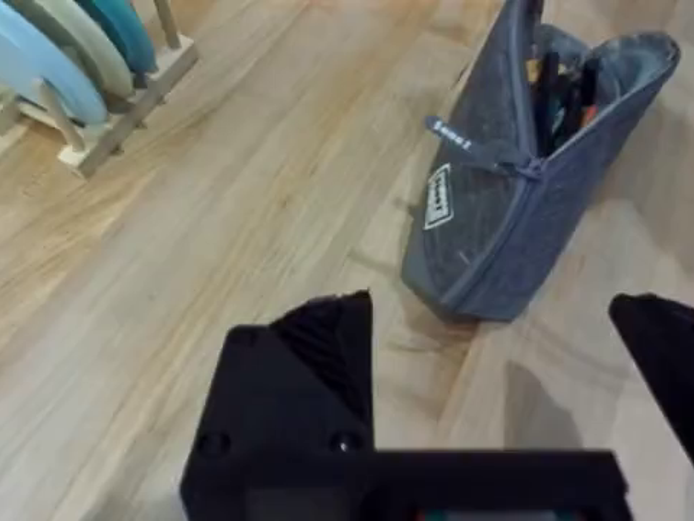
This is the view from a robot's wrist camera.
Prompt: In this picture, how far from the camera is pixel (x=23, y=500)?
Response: Around 0.263 meters.

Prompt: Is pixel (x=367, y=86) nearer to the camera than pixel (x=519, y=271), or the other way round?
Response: Pixel (x=519, y=271).

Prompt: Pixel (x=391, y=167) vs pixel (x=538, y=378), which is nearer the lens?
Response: Pixel (x=538, y=378).

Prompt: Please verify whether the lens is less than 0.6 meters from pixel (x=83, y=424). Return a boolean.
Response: True

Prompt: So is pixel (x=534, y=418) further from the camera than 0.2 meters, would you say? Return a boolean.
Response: True

